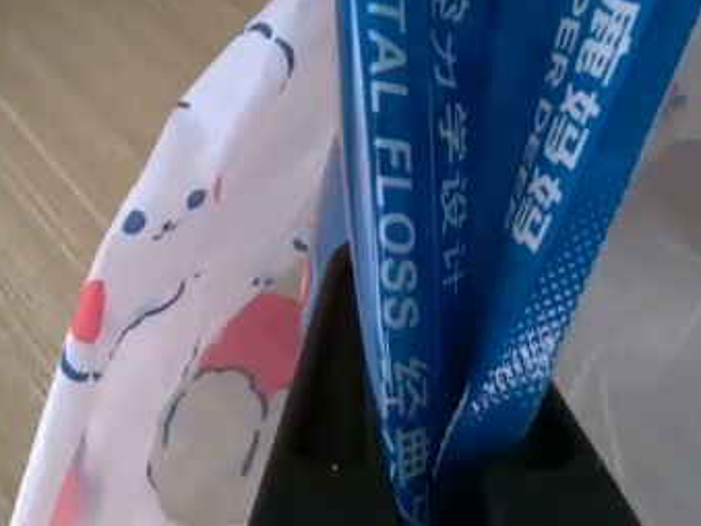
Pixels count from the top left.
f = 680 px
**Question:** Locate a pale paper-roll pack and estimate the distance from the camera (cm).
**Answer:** Not in the image

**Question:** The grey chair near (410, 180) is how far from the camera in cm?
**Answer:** No grey chair in this image

